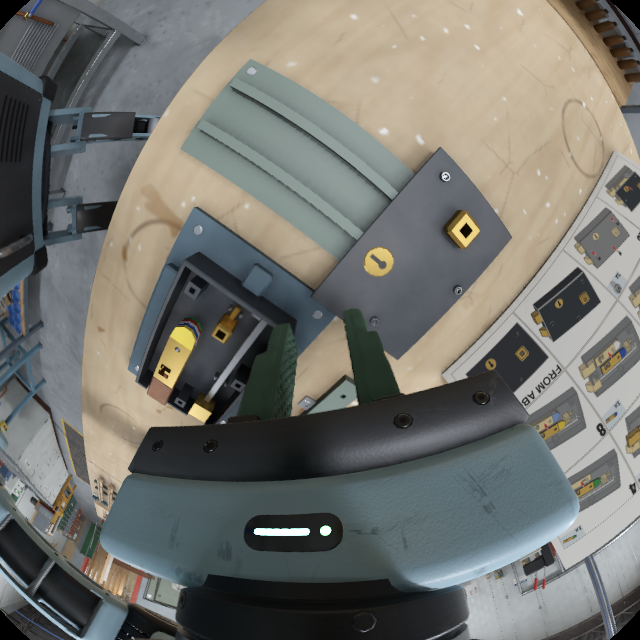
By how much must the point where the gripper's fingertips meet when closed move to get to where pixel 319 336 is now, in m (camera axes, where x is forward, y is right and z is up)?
(0.103, 0.000, -0.010)

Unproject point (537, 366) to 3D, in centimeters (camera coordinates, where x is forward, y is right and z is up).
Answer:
(19.9, 22.3, -4.8)

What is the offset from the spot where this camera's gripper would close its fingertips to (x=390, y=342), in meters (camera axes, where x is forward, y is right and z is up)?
(0.089, 0.067, -0.015)

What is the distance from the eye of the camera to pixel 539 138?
0.152 m

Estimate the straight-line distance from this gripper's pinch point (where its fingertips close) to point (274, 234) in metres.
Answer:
0.105

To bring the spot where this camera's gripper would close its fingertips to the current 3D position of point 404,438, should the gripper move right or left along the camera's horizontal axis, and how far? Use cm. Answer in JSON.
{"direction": "right", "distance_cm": 1.9}

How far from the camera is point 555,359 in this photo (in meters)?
0.186

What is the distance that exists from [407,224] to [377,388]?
0.509 ft

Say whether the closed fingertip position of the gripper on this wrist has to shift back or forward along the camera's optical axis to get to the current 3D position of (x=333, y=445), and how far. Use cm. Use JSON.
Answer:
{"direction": "back", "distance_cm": 9.8}

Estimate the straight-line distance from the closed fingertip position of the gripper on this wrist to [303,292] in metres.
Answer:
0.081

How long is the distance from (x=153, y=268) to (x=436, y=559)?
0.283 meters

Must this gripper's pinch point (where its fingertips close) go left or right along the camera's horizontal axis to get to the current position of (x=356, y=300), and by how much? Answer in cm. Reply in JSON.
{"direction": "right", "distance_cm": 3.2}

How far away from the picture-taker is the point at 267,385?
0.329 feet

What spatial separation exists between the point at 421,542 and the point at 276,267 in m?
0.210

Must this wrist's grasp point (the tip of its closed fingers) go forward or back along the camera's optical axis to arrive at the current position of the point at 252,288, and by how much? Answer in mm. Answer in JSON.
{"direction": "forward", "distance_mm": 59}

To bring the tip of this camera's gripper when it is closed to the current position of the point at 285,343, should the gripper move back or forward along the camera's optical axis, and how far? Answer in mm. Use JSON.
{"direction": "back", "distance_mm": 22}

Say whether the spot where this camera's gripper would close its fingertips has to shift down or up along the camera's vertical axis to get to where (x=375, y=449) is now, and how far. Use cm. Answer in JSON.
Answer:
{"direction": "down", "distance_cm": 2.1}

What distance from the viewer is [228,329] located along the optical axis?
0.212 metres

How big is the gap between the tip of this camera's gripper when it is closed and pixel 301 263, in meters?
0.090

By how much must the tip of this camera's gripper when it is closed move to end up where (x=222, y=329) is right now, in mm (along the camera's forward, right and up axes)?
(57, -82, -1)
